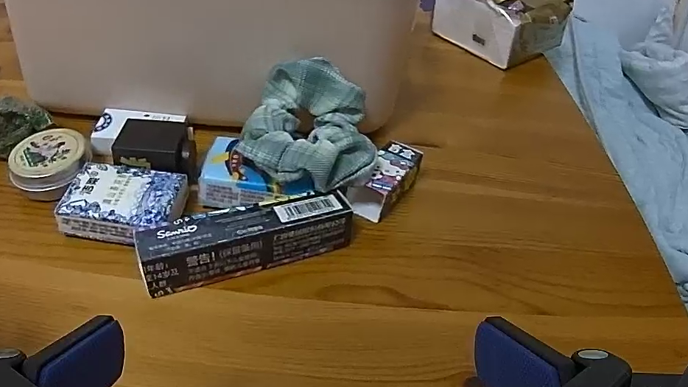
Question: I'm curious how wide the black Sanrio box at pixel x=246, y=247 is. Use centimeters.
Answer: 3.3

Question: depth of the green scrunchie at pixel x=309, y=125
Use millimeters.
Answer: 322

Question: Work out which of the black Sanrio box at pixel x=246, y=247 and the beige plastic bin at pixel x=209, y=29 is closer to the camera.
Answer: black Sanrio box

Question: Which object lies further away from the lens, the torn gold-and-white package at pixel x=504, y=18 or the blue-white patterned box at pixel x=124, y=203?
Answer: torn gold-and-white package

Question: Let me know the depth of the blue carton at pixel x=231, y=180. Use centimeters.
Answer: 29.9

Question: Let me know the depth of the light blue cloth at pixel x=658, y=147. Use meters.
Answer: 0.552

